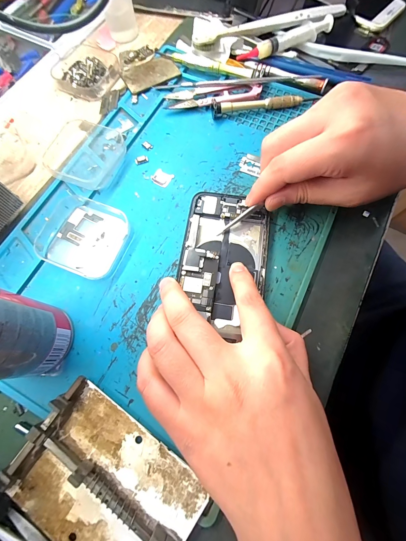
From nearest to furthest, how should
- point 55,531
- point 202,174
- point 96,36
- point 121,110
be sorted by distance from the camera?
1. point 55,531
2. point 202,174
3. point 121,110
4. point 96,36

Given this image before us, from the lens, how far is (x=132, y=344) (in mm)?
190

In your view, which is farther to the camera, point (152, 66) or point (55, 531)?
point (152, 66)

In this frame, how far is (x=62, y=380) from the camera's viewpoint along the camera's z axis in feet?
0.601

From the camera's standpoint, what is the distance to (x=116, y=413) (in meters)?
0.170

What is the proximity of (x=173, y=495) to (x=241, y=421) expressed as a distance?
0.274 ft

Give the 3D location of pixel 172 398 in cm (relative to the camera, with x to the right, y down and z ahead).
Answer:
(-1.7, 7.1, 13.7)

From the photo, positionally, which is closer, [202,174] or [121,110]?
[202,174]

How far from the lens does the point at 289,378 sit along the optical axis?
0.129 m

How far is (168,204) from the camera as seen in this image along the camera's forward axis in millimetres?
230

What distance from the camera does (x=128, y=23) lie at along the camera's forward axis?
30.1 centimetres

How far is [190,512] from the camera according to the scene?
153 mm

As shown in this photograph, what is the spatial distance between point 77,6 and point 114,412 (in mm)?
479

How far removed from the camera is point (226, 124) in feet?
0.845

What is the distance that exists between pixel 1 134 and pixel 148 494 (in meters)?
0.355

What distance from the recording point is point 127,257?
0.213 m

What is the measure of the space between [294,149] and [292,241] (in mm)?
76

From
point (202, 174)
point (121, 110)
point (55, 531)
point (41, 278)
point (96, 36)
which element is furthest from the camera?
point (96, 36)

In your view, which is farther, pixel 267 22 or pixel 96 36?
pixel 96 36

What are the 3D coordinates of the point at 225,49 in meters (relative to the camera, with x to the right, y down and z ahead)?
(0.026, -0.249, 0.279)

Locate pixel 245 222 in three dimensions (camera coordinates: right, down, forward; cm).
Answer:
(3.8, -4.2, 22.1)

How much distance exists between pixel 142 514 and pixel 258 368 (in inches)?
4.77
